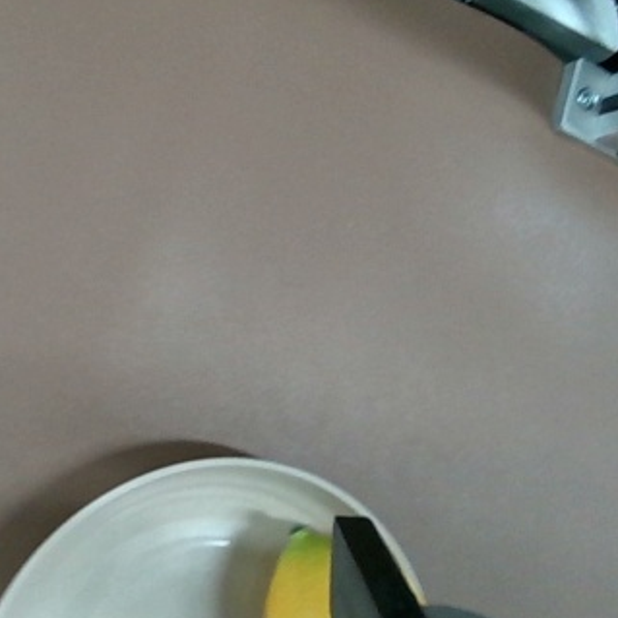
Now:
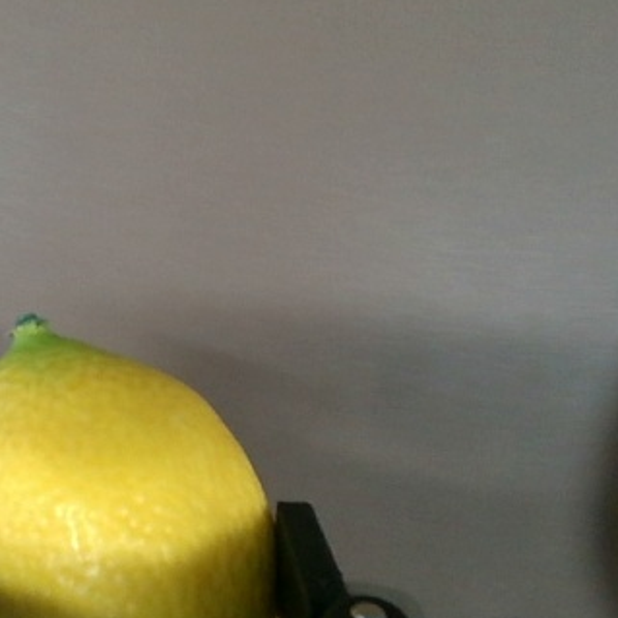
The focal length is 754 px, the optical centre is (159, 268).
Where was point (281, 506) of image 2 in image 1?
on the gripper
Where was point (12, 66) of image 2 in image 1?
out of view
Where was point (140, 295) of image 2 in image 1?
out of view
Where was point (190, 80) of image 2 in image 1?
out of view
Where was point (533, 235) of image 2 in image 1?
out of view
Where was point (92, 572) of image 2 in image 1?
out of view
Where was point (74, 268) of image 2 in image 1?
out of view
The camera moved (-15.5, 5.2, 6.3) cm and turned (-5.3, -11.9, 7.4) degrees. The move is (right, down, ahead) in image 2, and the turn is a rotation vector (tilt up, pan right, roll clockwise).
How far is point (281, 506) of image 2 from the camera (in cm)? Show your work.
Match in image 1: it moves with the camera, so can't triangulate
Depth by eye ≈ 15.1 cm
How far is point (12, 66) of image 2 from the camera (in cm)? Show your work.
Match in image 1: out of view, so can't triangulate
Depth by eye ≈ 23.7 cm
